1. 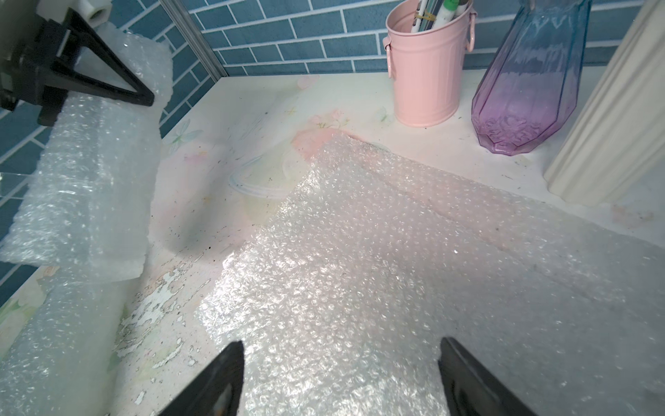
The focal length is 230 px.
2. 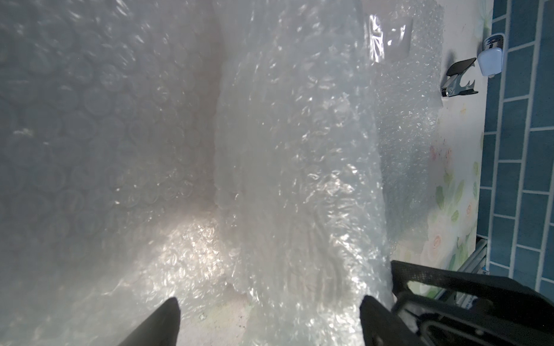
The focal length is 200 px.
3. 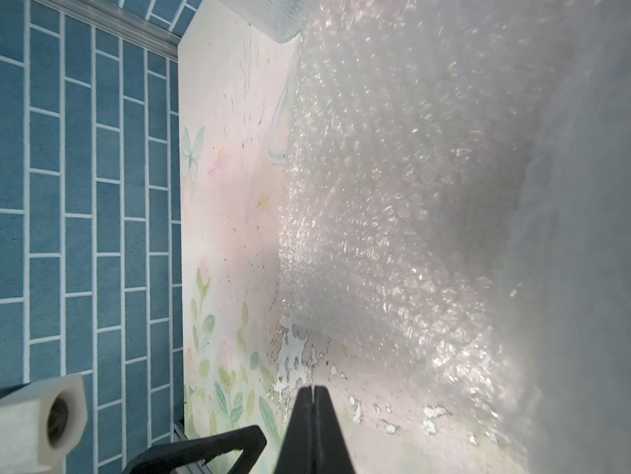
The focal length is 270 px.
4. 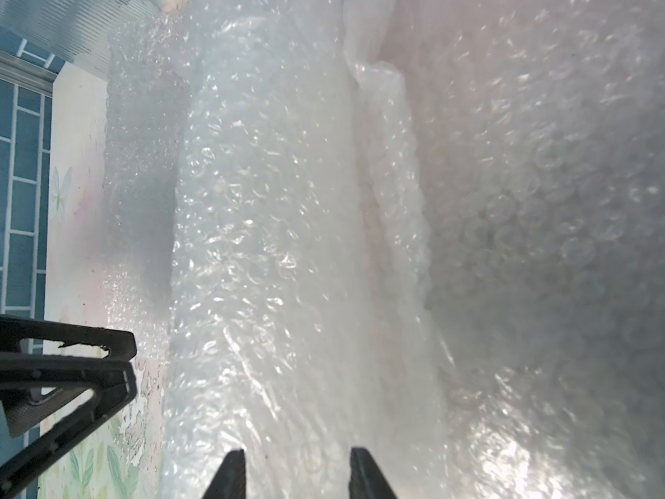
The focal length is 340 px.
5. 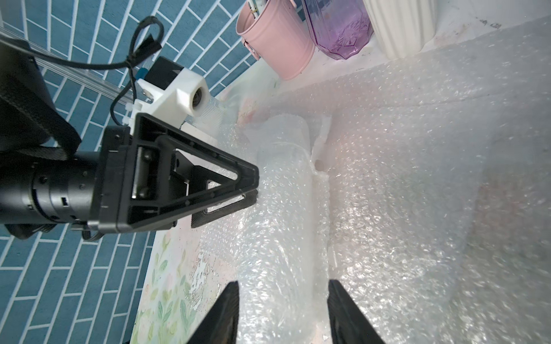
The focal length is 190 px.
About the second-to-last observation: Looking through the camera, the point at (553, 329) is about 133 millimeters away.
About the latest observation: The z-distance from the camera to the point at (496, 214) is 156 millimeters.
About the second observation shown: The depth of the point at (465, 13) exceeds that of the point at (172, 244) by 208 millimeters.
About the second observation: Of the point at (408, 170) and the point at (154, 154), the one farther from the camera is the point at (408, 170).
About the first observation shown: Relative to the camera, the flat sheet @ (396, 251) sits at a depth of 253 millimeters.
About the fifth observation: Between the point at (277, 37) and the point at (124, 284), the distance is 772 millimeters.
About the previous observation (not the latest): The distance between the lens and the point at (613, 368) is 123 millimeters.
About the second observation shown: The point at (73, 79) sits 101 millimeters from the camera.
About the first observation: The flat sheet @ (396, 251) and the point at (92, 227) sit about 309 millimeters from each other.
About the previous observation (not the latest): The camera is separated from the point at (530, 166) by 143 millimeters.
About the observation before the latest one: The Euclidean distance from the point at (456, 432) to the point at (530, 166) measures 102 millimeters.
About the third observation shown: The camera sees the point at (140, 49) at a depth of 524 millimeters.
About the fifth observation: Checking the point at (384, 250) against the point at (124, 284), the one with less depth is the point at (384, 250).
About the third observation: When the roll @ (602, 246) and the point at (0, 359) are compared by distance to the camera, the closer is the roll @ (602, 246).
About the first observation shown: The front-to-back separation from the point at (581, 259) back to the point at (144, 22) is 344 millimeters.
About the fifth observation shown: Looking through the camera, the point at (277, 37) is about 321 millimeters away.
